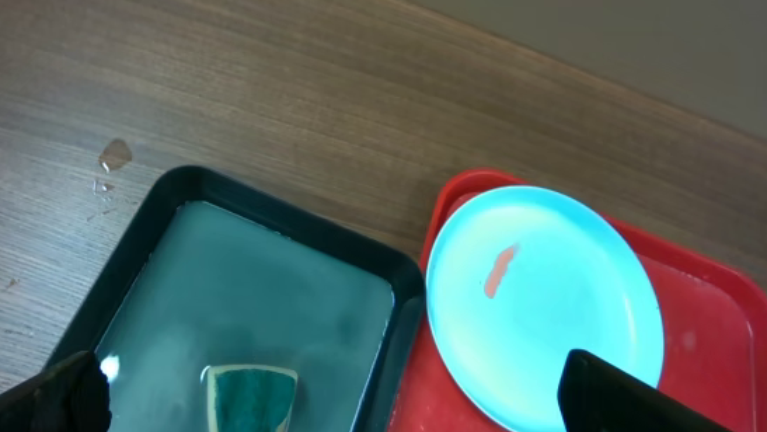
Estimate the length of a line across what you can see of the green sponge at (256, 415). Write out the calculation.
Actual span ≈ 4.8 cm
Endpoints: (208, 415), (289, 415)
Apparent span = 289 − 208 = 81 px
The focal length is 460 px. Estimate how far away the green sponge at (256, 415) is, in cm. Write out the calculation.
Depth = focal length × actual span ÷ apparent span = 460 × 4.8 ÷ 81 = 27.3 cm
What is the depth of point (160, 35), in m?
0.375
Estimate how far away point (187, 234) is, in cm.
31.6
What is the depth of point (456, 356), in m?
0.316
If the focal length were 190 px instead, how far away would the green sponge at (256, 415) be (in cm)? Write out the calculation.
Depth = focal length × actual span ÷ apparent span = 190 × 4.8 ÷ 81 = 11.3 cm
